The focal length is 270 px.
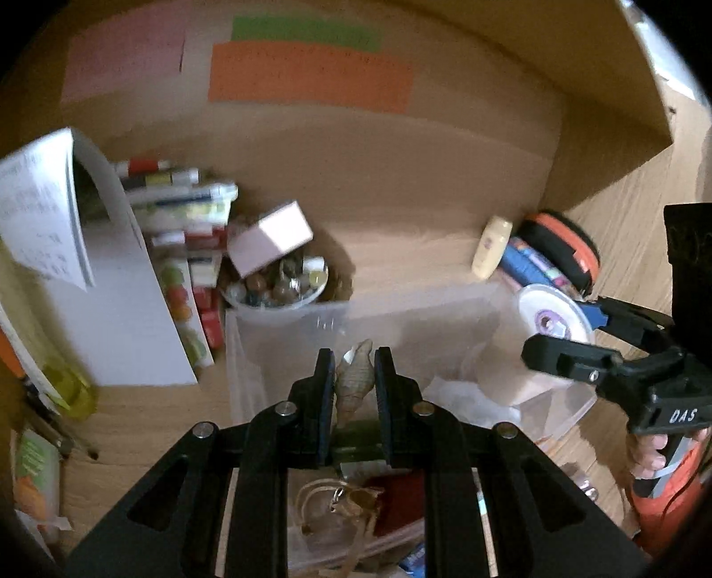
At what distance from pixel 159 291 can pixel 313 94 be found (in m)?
0.217

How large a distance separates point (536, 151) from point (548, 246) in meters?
0.160

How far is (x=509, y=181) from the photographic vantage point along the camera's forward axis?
1.180ft

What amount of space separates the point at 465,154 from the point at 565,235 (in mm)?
198

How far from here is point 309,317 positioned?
194 millimetres

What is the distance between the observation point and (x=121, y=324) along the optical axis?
5.68 inches

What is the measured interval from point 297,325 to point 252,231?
85 millimetres

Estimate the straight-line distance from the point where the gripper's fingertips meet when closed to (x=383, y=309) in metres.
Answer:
0.090

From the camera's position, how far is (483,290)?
25.5cm

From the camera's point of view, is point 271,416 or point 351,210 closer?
point 271,416

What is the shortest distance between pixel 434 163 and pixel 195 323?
311 mm

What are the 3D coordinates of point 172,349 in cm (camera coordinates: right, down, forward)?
(-14.3, 4.8, 17.4)

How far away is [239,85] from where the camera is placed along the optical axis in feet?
0.597

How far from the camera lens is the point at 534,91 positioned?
0.873 feet

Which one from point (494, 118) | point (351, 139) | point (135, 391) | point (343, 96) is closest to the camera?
point (135, 391)

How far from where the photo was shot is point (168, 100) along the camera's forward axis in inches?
6.31

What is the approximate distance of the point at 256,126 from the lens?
21.3 centimetres

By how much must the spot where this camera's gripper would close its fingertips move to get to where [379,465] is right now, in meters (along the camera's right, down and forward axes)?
(0.014, 0.066, 0.001)

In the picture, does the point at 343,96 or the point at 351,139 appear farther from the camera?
the point at 351,139

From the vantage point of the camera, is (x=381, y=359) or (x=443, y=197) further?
(x=443, y=197)

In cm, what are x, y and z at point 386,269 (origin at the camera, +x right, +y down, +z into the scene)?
(4.3, -2.6, 37.6)

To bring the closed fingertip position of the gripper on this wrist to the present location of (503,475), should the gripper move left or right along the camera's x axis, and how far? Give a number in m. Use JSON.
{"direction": "right", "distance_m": 0.037}

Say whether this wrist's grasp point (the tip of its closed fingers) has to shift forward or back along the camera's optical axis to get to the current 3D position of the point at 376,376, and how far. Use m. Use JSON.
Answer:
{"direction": "back", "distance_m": 0.025}

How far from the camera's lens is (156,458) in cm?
13.6

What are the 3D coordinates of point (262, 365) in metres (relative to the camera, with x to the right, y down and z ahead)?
(-0.077, 0.064, 0.210)

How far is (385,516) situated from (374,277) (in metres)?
0.298

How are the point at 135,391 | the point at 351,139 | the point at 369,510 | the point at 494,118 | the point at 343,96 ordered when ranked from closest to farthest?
the point at 369,510 → the point at 135,391 → the point at 343,96 → the point at 351,139 → the point at 494,118
